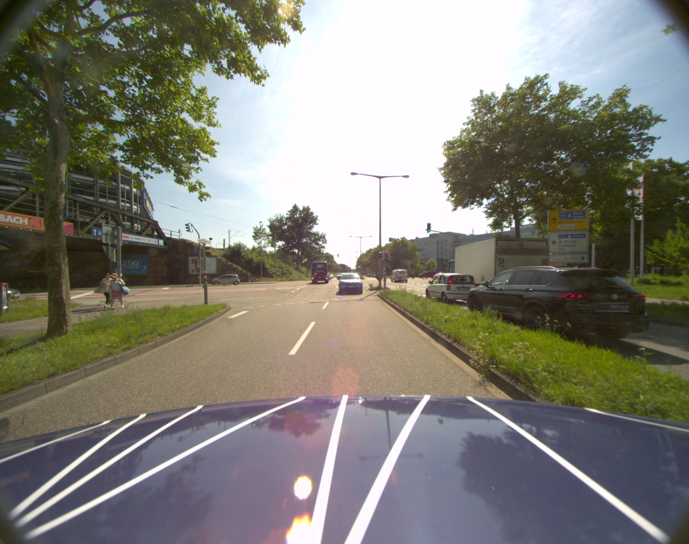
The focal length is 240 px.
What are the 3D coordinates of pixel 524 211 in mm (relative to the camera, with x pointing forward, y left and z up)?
(18448, -13604, 4813)

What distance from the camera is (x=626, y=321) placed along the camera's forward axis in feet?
15.4

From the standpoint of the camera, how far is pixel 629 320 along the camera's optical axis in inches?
181

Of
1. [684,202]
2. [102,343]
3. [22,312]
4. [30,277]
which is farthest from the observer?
[684,202]

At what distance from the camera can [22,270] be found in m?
26.3

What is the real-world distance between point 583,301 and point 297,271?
52058 mm

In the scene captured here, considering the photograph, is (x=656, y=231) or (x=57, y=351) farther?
(x=656, y=231)

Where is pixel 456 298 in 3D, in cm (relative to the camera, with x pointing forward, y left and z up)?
(1124, -515, -112)

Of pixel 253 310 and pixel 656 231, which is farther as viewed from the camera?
pixel 656 231

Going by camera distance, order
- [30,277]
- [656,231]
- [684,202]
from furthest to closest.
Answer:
[684,202] > [656,231] > [30,277]

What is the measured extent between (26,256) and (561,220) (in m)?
48.5

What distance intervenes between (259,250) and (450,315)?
45915 millimetres

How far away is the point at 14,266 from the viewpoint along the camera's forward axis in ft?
85.5

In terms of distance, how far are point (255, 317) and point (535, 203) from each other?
18.5 metres

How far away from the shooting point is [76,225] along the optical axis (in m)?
22.7

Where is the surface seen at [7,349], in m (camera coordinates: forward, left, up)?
(5.09, 7.13, -1.58)

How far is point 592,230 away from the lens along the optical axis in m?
15.0

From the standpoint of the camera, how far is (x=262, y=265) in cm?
4169

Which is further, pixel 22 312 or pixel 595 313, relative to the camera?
pixel 22 312

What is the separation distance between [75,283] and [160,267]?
8.32m

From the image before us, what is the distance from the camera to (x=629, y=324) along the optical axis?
4.59 m

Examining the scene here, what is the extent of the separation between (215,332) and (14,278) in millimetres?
37219

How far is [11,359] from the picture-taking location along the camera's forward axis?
4.55 m
